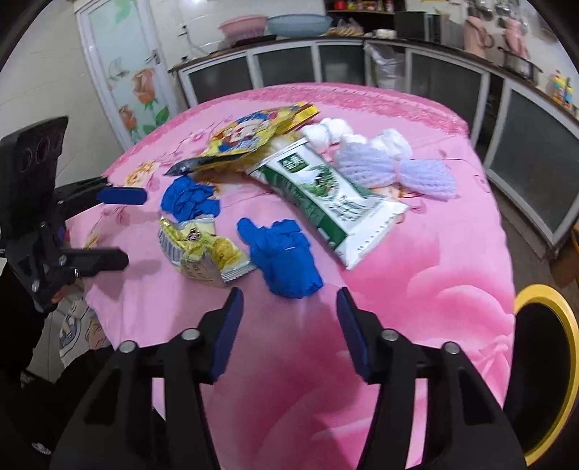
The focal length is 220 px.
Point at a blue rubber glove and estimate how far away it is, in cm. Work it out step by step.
Position in the image: (280, 248)
Endpoints: (257, 265), (307, 241)
Span in pixels = √((307 - 257)² + (265 - 241)²) = 55 px
True span ≈ 4.6 cm
Distance from the camera = focal length · true span / span in pixels = 220 · 4.6 / 55 = 18.4 cm
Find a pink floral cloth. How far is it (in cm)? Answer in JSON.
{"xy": [290, 404], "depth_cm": 11.1}
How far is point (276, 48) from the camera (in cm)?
106.0
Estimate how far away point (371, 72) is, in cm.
130.8
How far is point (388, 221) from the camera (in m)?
0.177
